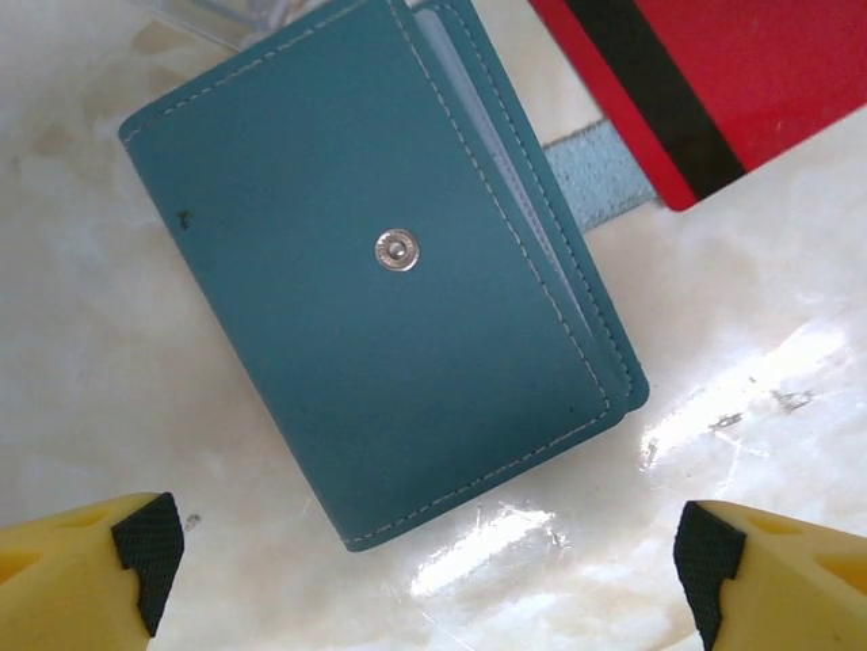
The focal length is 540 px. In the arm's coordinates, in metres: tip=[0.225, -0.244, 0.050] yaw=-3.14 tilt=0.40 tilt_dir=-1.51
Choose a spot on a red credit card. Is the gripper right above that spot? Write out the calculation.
Red credit card: at (711, 87)
Spot straight below the gripper: (431, 486)
Gap right in the picture ~ 0.063 m
Gap up in the picture ~ 0.088 m
Picture right, in the arm's axes = (cos(yaw), sin(yaw)) = (cos(-3.14), sin(-3.14)) = (-1.000, -0.002)
Picture up, in the arm's axes = (-sin(yaw), cos(yaw)) = (0.002, -1.000)
Move = gap right * picture right + gap up * picture up = 0.063 * (-1.000, -0.002) + 0.088 * (0.002, -1.000) = (-0.063, -0.088) m
New position = tip + move = (0.225, -0.244) + (-0.063, -0.088) = (0.162, -0.332) m
Length of the move = sqrt((-0.063)**2 + (-0.088)**2) = 0.108 m
Lined up (within 0.02 m)? 0.108 >= 0.02, so no
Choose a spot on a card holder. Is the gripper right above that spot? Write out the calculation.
Card holder: at (350, 183)
Spot straight below the gripper: (431, 486)
Gap right in the picture ~ -0.017 m
Gap up in the picture ~ 0.063 m
Picture right, in the arm's axes = (cos(yaw), sin(yaw)) = (cos(-3.14), sin(-3.14)) = (-1.000, -0.002)
Picture up, in the arm's axes = (-sin(yaw), cos(yaw)) = (0.002, -1.000)
Move = gap right * picture right + gap up * picture up = -0.017 * (-1.000, -0.002) + 0.063 * (0.002, -1.000) = (0.017, -0.063) m
New position = tip + move = (0.225, -0.244) + (0.017, -0.063) = (0.242, -0.307) m
Length of the move = sqrt(0.017**2 + (-0.063)**2) = 0.065 m
Lined up (within 0.02 m)? 0.065 >= 0.02, so no
